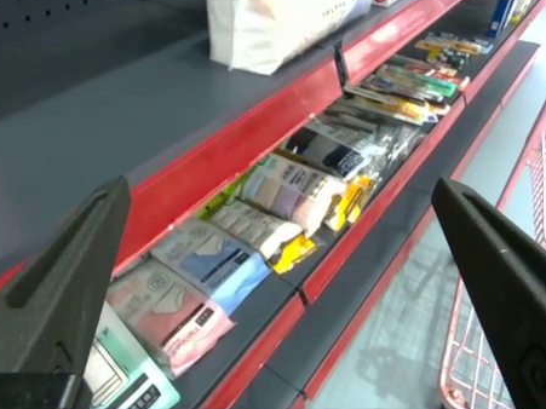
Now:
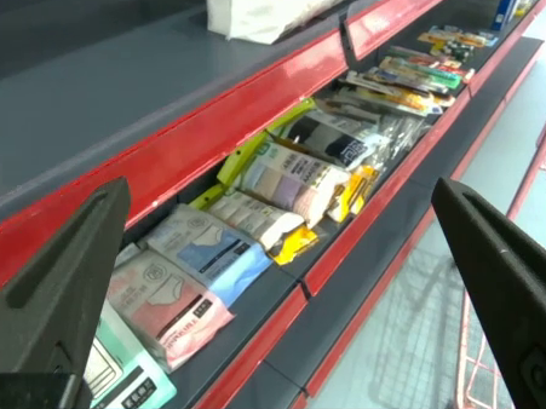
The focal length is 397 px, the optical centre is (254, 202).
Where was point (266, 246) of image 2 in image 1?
[266, 255]
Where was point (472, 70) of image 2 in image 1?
[467, 78]
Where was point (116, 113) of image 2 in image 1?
[129, 149]
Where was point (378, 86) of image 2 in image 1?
[375, 95]
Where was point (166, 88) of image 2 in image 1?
[173, 123]
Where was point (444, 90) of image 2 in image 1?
[440, 98]
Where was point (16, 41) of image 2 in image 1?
[30, 71]
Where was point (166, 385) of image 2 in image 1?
[170, 391]
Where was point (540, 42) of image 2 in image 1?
[536, 46]
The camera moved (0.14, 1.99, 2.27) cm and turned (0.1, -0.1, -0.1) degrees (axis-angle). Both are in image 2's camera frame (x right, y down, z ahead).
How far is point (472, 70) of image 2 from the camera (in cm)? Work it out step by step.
In image 1: (467, 78)
Lens distortion: small
With the camera's turn undone = (467, 78) rotated by (-0.1, 0.1, 0.1) degrees = (468, 79)
Shift in y = 79 − 70 = 9 px, too small to triangulate
Depth by eye ≈ 120.7 cm
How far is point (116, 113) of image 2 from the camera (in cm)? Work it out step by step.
In image 1: (129, 149)
Lens distortion: small
With the camera's turn undone = (129, 149) rotated by (-0.1, 0.1, 0.1) degrees = (130, 150)
Shift in y = 150 − 113 = 37 px
Pixels from centre = 150 − 202 = -52 px
Depth = (focal length × move down − pixels from centre × move ahead) / shift = (397 × 1.99 − (-52) × 2.27) / 37 = (790.03 − (-118.04)) / 37 = 908.07 / 37 = 24.5 cm
